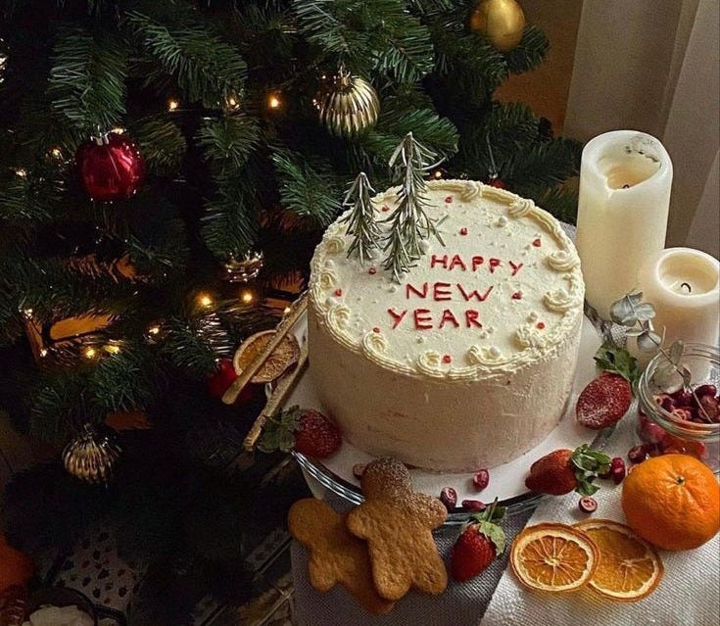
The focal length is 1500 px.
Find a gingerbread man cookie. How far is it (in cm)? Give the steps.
Pixel: (399, 531)
Edges: (377, 458), (419, 590)
Size in pixels = √((419 − 377)² + (590 − 458)²) = 139 px
Actual size ≈ 9.5 cm
Distance from the camera = focal length × actual size / size in pixels = 1500 × 9.5 / 139 = 102.5 cm
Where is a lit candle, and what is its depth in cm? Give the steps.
Pixel: (621, 213)
Edges: (603, 318), (633, 130)
Size in pixels = √((633 − 603)² + (318 − 130)²) = 190 px
Actual size ≈ 14.2 cm
Distance from the camera = focal length × actual size / size in pixels = 1500 × 14.2 / 190 = 112.1 cm
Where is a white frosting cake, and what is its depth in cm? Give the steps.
Pixel: (449, 333)
Edges: (343, 431), (562, 231)
Size in pixels = √((562 − 343)² + (431 − 231)²) = 297 px
Actual size ≈ 20.8 cm
Distance from the camera = focal length × actual size / size in pixels = 1500 × 20.8 / 297 = 105.1 cm
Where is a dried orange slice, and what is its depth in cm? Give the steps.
Pixel: (622, 561)
Edges: (594, 519), (645, 596)
Size in pixels = √((645 − 594)² + (596 − 519)²) = 92 px
Actual size ≈ 6.2 cm
Distance from the camera = focal length × actual size / size in pixels = 1500 × 6.2 / 92 = 101.1 cm
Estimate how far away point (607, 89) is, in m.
1.471
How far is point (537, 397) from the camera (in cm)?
104.0
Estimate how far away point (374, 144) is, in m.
1.171
